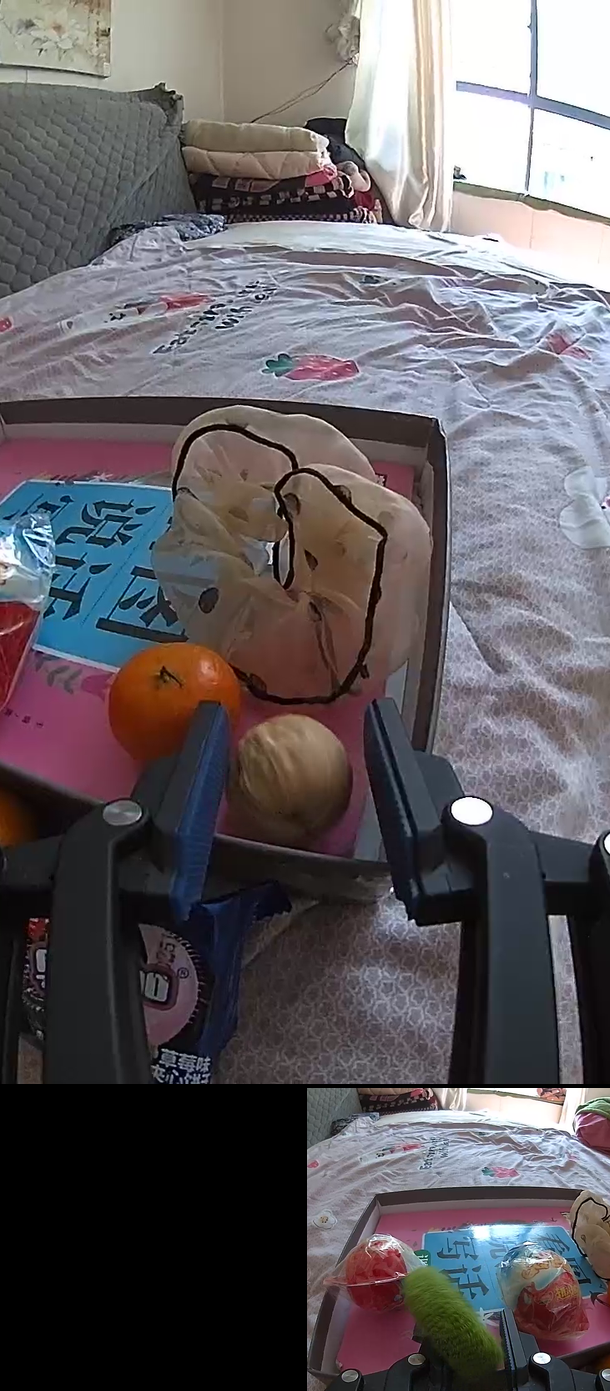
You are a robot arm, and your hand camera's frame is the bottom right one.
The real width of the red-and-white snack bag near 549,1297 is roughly 0.048 m.
